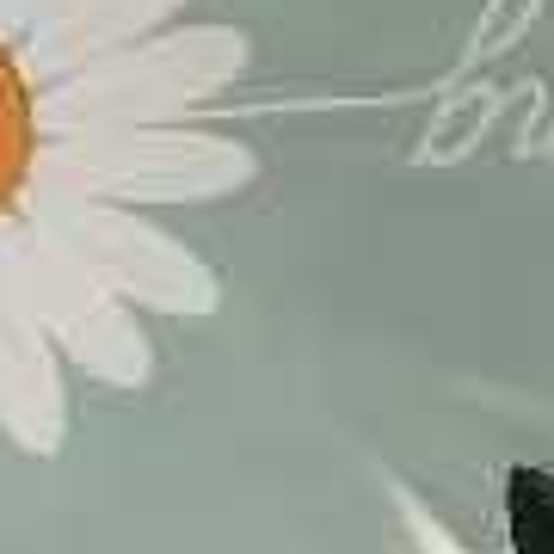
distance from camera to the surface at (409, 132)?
0.288 m.
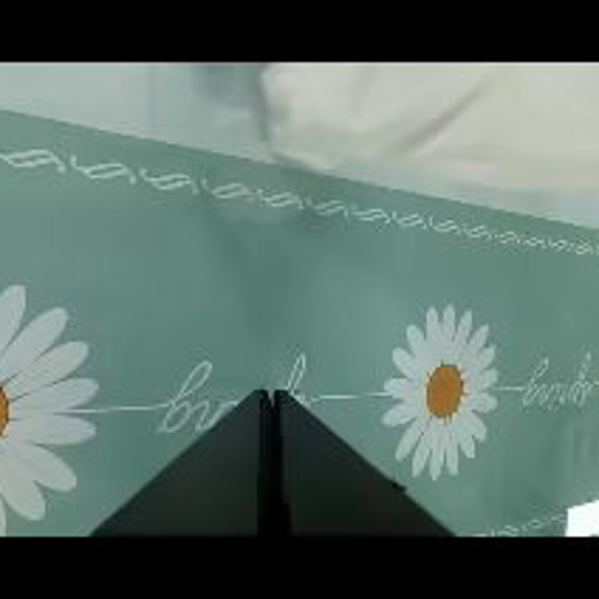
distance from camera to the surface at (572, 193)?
0.575 m.
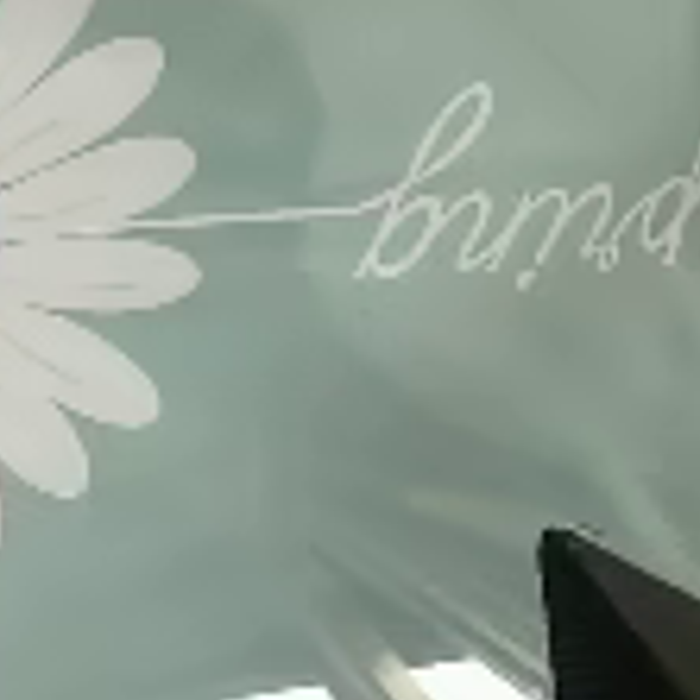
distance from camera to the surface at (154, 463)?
0.284 m.
